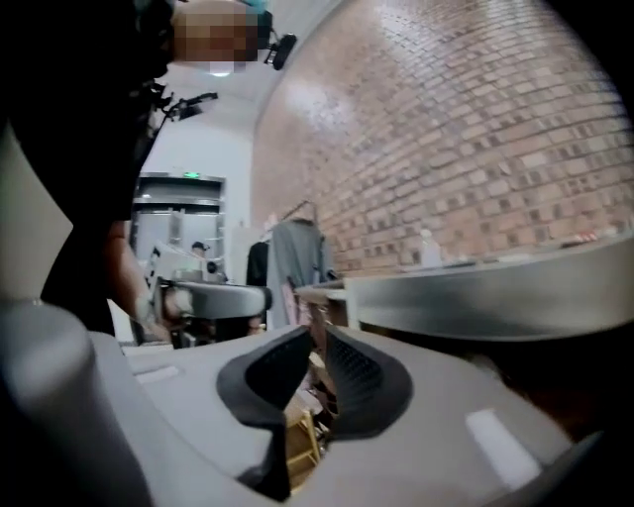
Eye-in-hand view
**For point (187, 245) and point (449, 272), which is farther from the camera?
[A] point (187, 245)
[B] point (449, 272)**
A

**What depth would a depth sensor at the camera report for point (394, 161)?
[A] 1.08 m
[B] 0.62 m
[C] 1.88 m**
B

**Which sits closer to the camera, point (191, 164) or point (311, 281), in this frame?
[A] point (311, 281)
[B] point (191, 164)**
A

**Is point (287, 173) more in the foreground than point (187, 203)?
[A] No
[B] Yes**
B

**distance point (287, 173) and point (187, 203)
[A] 3.59 m
[B] 2.49 m
[C] 1.72 m**
B

